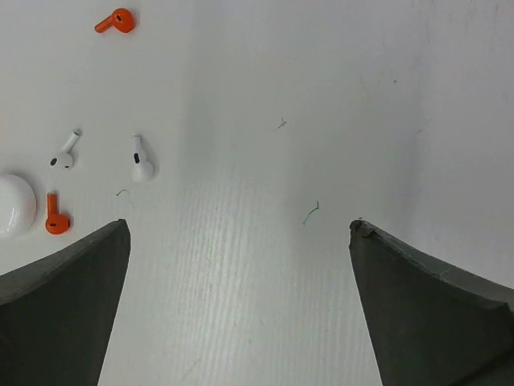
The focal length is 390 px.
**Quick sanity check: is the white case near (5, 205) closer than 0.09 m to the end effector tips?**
no

